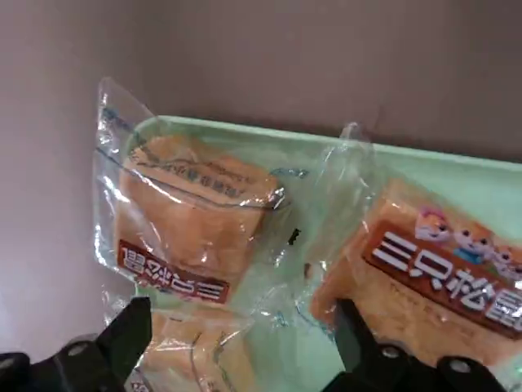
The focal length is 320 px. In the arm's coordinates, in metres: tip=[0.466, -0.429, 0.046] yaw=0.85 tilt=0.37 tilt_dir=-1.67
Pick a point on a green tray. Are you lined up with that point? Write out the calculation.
Green tray: at (294, 358)
Where the gripper would land: (271, 259)
Gap right in the picture ≈ 0.016 m
Gap up in the picture ≈ -0.076 m
Picture right, in the arm's axes = (cos(yaw), sin(yaw)) = (cos(0.85), sin(0.85)) = (0.660, 0.751)
Picture up, in the arm's axes = (-sin(yaw), cos(yaw)) = (-0.751, 0.660)
Move = gap right × picture right + gap up × picture up = 0.016 × (0.660, 0.751) + (-0.076) × (-0.751, 0.660) = (0.068, -0.038) m
New position = tip + move = (0.466, -0.429) + (0.068, -0.038) = (0.534, -0.467) m
Length of the move = √(0.068² + (-0.038)²) = 0.078 m
Lined up (within 0.02 m)? 0.078 ≥ 0.02, so no
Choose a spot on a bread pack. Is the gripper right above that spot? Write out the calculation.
Bread pack: at (432, 279)
Where the gripper would land: (271, 259)
Gap right in the picture ≈ 0.081 m
Gap up in the picture ≈ 0.025 m (as if seen from straight overhead; perspective puts the point's pixel below the landing spot)
Picture right, in the arm's axes = (cos(yaw), sin(yaw)) = (cos(0.85), sin(0.85)) = (0.660, 0.751)
Picture up, in the arm's axes = (-sin(yaw), cos(yaw)) = (-0.751, 0.660)
Move = gap right × picture right + gap up × picture up = 0.081 × (0.660, 0.751) + 0.025 × (-0.751, 0.660) = (0.035, 0.077) m
New position = tip + move = (0.466, -0.429) + (0.035, 0.077) = (0.501, -0.352) m
Length of the move = √(0.035² + 0.077²) = 0.085 m
Lined up (within 0.02 m)? 0.085 ≥ 0.02, so no
